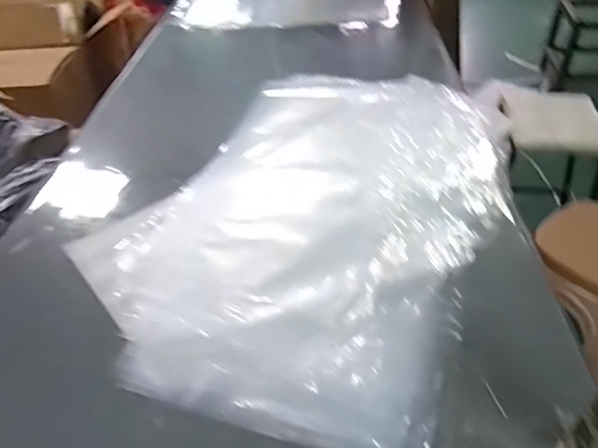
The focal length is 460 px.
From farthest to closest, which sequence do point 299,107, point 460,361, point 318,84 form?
point 318,84, point 299,107, point 460,361

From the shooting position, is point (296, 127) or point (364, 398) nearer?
point (364, 398)

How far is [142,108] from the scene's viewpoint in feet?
3.38

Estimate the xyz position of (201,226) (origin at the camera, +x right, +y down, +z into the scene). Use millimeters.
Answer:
(-145, 4, 682)

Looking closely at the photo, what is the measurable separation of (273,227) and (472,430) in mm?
373

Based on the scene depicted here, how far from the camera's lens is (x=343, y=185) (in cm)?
72.0

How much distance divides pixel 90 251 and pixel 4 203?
0.46 metres

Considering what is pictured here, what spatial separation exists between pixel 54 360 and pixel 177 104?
64.2 centimetres

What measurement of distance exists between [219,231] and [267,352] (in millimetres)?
216

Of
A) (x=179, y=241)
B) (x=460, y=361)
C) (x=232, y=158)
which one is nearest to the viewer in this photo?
(x=460, y=361)

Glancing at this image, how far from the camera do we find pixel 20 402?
560 mm

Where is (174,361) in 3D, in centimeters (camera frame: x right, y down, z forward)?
(-14.4, 15.9, 52.2)

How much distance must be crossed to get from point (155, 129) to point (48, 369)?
0.59m

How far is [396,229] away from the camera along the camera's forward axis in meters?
0.65

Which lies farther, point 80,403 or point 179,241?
point 179,241

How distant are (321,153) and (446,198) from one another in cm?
22.3

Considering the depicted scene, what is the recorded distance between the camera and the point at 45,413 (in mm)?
569

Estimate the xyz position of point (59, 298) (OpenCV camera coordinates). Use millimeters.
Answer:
(-318, 100, 612)

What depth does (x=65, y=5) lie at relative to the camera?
2075 mm

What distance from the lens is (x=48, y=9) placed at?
2085mm

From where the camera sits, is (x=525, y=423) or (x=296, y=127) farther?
(x=296, y=127)

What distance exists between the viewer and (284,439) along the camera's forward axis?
46.4 cm

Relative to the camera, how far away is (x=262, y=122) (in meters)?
0.89
